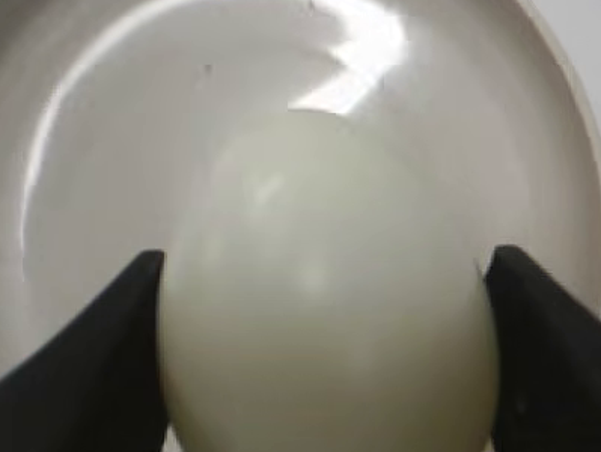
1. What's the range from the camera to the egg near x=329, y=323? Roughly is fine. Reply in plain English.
The distance between the lens and the egg near x=329, y=323 is 4 in.
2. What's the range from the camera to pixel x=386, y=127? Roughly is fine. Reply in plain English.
The distance between the lens and pixel x=386, y=127 is 9 in.
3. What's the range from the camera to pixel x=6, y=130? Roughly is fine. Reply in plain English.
The distance between the lens and pixel x=6, y=130 is 10 in.
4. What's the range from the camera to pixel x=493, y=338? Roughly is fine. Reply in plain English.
The distance between the lens and pixel x=493, y=338 is 4 in.
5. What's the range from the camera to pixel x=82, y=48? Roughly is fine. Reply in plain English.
The distance between the lens and pixel x=82, y=48 is 9 in.
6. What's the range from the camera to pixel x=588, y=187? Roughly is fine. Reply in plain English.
The distance between the lens and pixel x=588, y=187 is 9 in.
